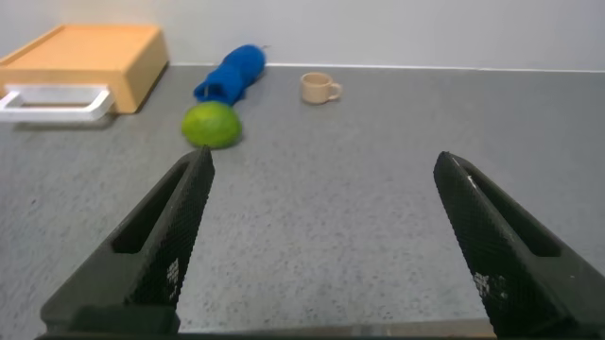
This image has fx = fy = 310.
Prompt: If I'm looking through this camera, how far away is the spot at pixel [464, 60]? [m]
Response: Roughly 0.699 meters.

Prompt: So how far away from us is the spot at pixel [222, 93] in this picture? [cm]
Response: The depth is 51.9 centimeters.

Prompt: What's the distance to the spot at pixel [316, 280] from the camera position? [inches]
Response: The depth is 11.9 inches.

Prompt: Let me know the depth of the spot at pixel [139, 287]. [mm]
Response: Roughly 68 millimeters from the viewpoint.

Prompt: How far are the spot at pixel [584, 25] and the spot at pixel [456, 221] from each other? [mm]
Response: Around 864 millimeters, point to point.

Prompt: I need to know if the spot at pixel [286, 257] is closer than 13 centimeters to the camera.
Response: no

